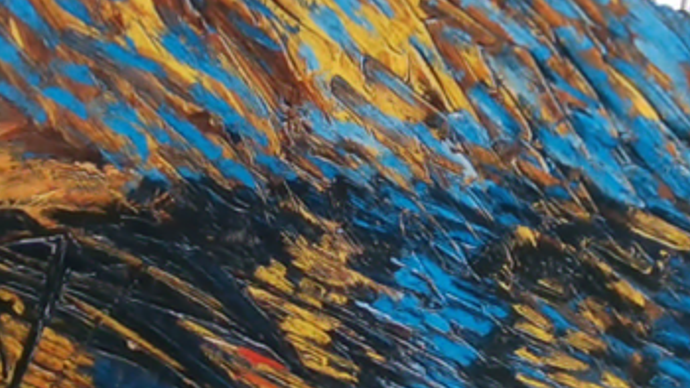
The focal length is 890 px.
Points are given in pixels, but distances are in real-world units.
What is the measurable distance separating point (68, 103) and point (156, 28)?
0.059 metres

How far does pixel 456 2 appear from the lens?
46.1cm

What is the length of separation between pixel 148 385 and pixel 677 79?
30.8cm

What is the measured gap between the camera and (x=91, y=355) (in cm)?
43.8

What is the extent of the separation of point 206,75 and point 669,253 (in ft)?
0.820

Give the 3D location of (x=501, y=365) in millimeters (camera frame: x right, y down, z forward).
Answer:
(79, 86, 447)

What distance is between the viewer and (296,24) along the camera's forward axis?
45.7 centimetres

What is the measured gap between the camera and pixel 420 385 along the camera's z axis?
0.444 metres

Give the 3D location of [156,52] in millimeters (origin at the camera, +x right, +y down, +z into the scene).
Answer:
(-95, -71, 453)

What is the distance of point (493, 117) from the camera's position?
0.457 meters

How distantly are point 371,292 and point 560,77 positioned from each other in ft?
0.473

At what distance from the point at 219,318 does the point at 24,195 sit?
0.116 metres

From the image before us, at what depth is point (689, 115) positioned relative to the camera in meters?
0.463

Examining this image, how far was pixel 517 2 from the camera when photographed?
462 millimetres

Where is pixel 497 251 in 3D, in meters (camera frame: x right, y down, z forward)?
(0.077, 0.029, 0.452)

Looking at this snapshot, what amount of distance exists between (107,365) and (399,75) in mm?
207

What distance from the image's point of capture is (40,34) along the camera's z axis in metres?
0.450

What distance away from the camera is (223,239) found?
17.57 inches
